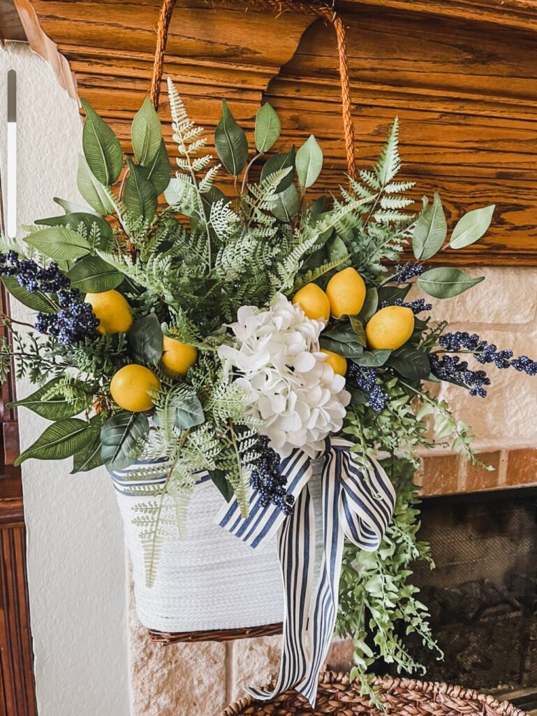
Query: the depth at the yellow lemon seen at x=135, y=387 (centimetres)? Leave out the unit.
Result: 91.3
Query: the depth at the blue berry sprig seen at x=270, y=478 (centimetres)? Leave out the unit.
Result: 94.6
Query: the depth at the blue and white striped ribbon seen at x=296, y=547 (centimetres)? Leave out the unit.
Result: 104.6
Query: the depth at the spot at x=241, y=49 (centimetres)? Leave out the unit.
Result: 117.8
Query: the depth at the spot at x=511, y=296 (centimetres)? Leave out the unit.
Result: 155.7
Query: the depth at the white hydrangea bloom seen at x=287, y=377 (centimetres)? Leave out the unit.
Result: 92.7
